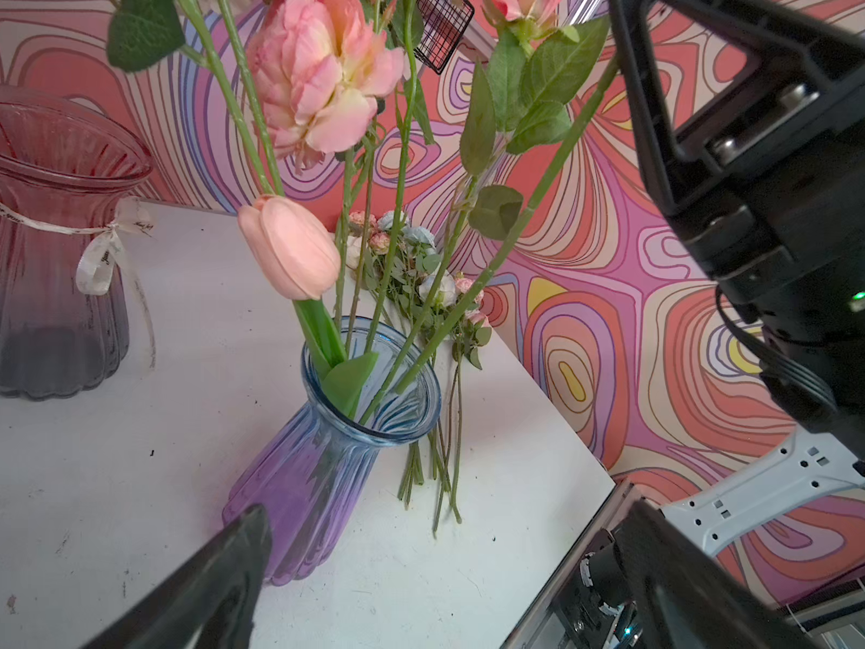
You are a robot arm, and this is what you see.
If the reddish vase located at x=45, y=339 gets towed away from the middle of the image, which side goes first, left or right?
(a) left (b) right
a
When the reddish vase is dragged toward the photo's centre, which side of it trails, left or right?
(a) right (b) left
b
